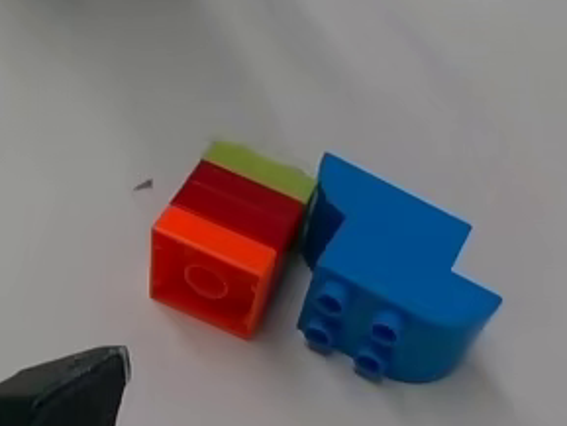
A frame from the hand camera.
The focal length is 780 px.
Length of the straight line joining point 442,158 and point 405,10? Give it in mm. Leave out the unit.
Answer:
81
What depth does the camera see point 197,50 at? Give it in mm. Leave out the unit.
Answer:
284
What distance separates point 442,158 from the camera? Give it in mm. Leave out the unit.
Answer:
271
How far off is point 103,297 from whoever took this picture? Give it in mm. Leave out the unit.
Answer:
212
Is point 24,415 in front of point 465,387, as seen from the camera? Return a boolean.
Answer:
True
